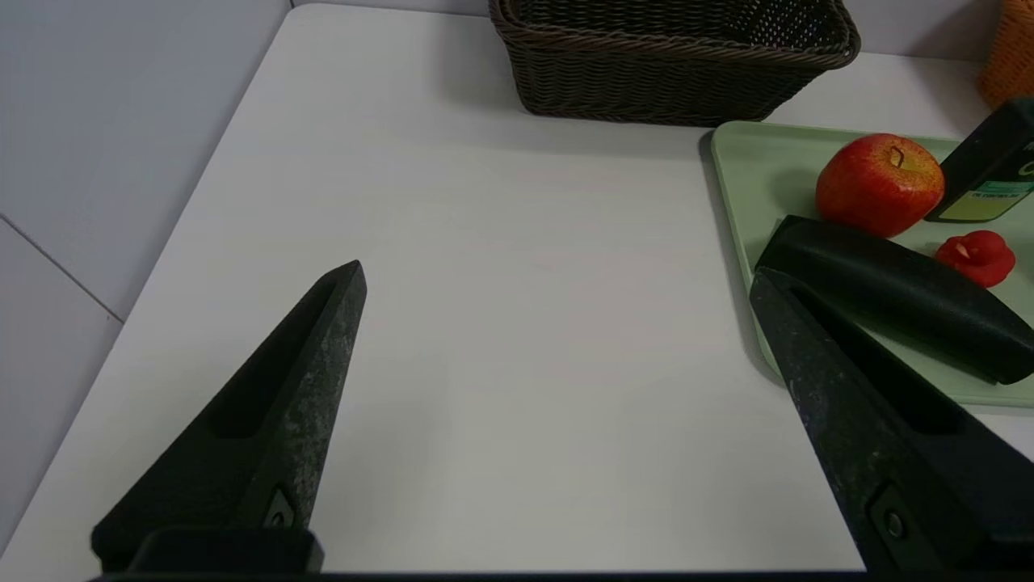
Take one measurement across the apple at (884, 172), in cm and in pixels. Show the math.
True size ≈ 7.1 cm
Opposite edges: (867, 231), (896, 136)
Apparent size = √((896 − 867)² + (231 − 136)²) = 99 px
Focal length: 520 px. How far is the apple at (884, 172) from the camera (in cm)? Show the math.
Depth = focal length × true size / apparent size = 520 × 7.1 / 99 = 37.3 cm
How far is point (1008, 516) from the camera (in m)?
0.063
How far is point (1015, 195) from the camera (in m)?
0.406
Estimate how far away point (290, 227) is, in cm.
38.9
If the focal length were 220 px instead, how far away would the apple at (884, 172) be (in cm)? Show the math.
Depth = focal length × true size / apparent size = 220 × 7.1 / 99 = 15.8 cm
